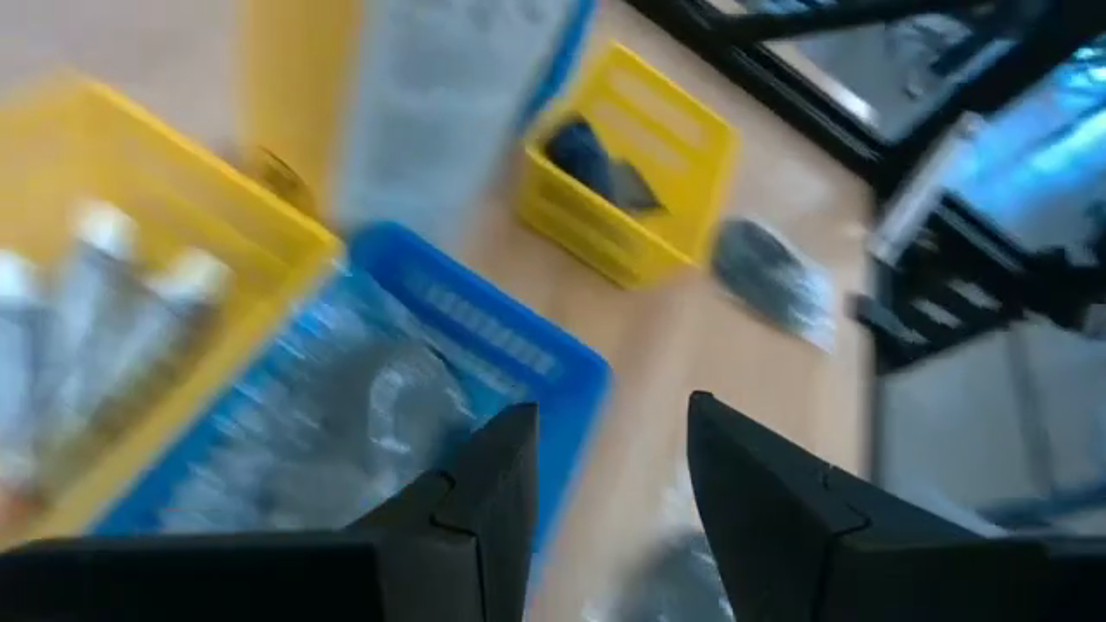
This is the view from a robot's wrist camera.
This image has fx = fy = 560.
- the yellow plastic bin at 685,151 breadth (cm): 11.2
